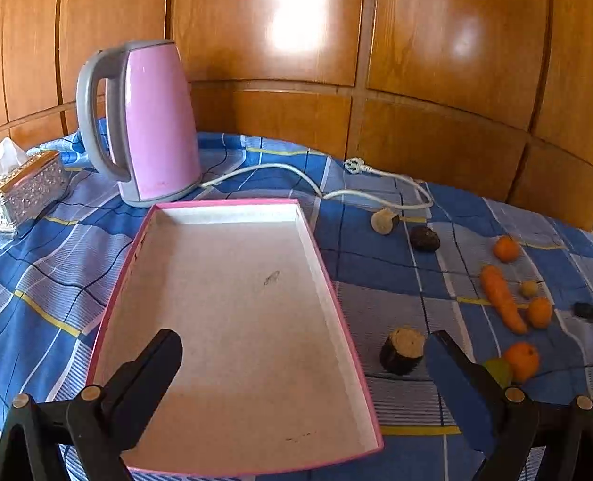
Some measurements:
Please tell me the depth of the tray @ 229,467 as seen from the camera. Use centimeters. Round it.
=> approximately 14 cm
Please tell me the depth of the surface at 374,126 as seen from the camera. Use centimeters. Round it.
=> approximately 51 cm
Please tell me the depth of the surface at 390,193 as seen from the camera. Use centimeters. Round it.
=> approximately 45 cm
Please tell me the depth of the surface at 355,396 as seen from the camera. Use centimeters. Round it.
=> approximately 18 cm
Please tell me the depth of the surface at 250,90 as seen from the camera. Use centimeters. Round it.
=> approximately 50 cm
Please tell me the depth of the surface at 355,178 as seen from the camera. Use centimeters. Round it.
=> approximately 50 cm
